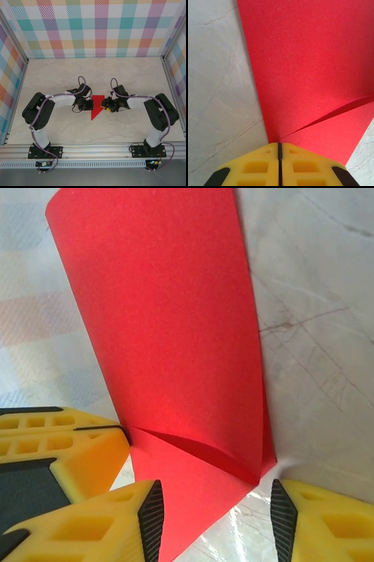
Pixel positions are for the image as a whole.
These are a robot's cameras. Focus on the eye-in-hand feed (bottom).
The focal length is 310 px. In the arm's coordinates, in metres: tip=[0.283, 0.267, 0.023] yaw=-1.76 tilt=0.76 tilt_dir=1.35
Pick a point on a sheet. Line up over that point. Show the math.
Sheet: pixel (169, 330)
Going straight down, the gripper lands at: (240, 475)
Gap right in the image ≈ -0.031 m
Gap up in the image ≈ 0.043 m
Image right, in the arm's axes = (cos(yaw), sin(yaw)) = (cos(-1.76), sin(-1.76)) = (-0.188, -0.982)
Image up, in the arm's axes = (-sin(yaw), cos(yaw)) = (0.982, -0.188)
Move = gap right × image right + gap up × image up = -0.031 × (-0.188, -0.982) + 0.043 × (0.982, -0.188) = (0.048, 0.022) m
Goal = tip + move = (0.283, 0.267) + (0.048, 0.022) = (0.331, 0.289) m
Length of the move = √(0.048² + 0.022²) = 0.053 m
Lined up before the move (within 0.02 m)? 0.053 ≥ 0.02, so no
